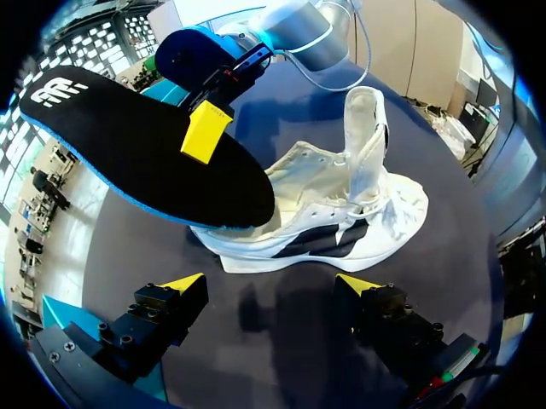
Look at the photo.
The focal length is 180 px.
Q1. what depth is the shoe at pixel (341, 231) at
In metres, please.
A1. 0.153 metres

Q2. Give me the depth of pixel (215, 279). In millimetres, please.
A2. 219 millimetres

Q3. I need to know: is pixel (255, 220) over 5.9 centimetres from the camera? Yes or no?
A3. yes

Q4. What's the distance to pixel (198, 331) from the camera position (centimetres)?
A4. 18.3 centimetres

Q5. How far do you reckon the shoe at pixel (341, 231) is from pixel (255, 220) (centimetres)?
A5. 7.9 centimetres

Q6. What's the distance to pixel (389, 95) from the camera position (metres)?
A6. 0.402 metres

